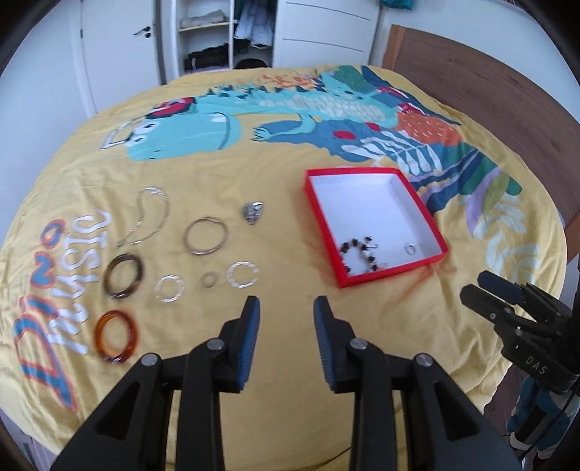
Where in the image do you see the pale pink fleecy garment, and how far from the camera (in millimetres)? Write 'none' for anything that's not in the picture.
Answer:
none
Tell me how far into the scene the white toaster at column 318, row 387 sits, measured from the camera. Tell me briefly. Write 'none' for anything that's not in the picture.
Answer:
none
